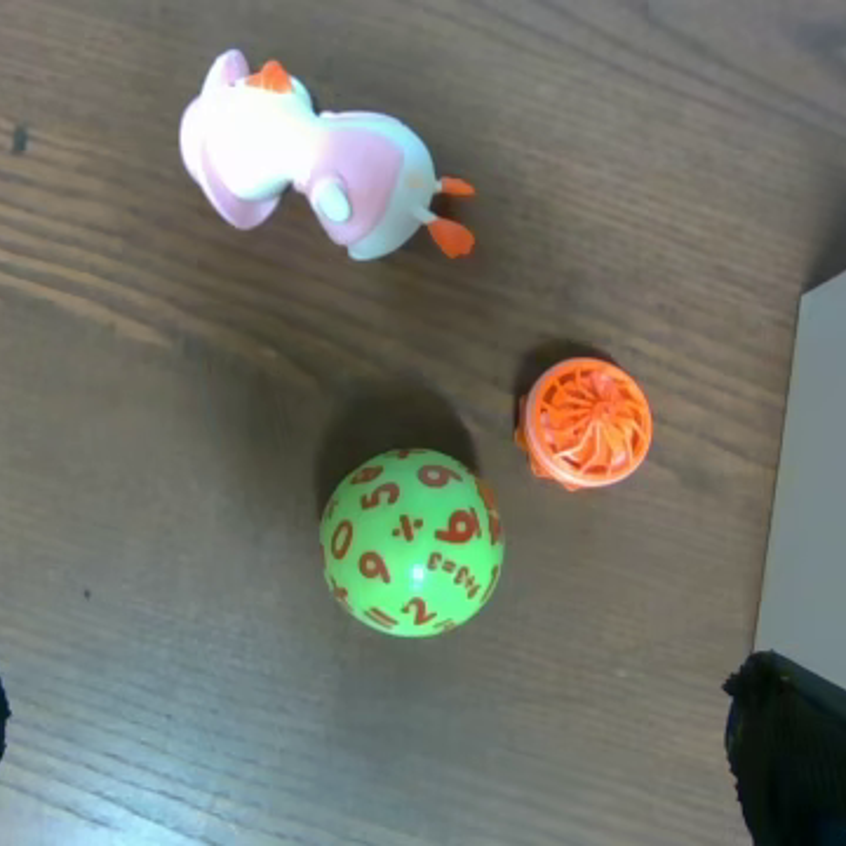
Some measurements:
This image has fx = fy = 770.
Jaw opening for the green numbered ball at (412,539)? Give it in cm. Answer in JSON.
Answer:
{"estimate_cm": 6.0}
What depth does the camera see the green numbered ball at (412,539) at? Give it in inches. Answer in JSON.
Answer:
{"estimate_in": 9.6}
